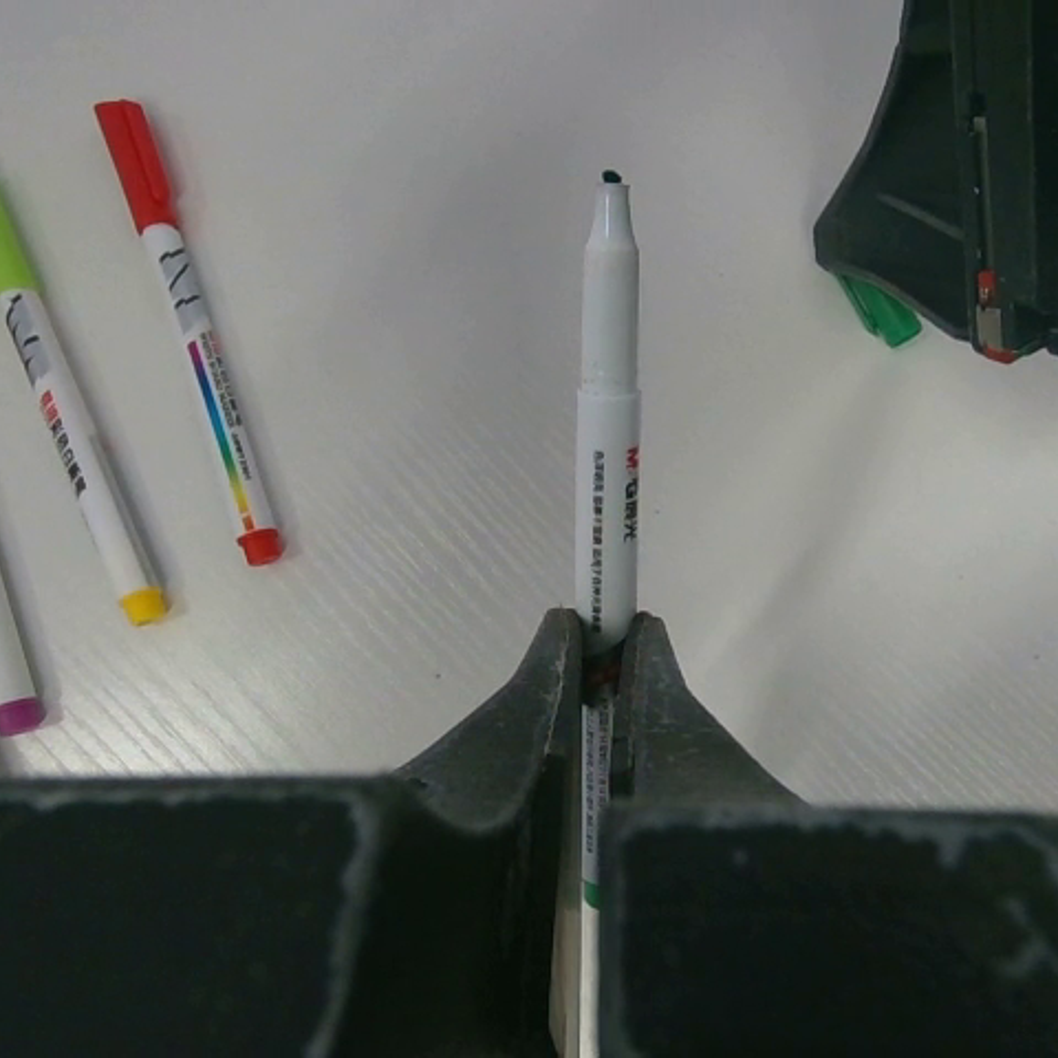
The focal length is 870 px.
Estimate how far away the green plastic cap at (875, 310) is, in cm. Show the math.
Real span ≈ 2.5 cm
Opposite edges: (842, 287), (913, 336)
Apparent span = √((913 − 842)² + (336 − 287)²) = 86 px
Depth = focal length × real span ÷ apparent span = 870 × 2.5 ÷ 86 = 25.3 cm
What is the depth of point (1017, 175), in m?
0.150
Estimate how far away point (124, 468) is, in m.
0.236
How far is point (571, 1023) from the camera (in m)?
0.087
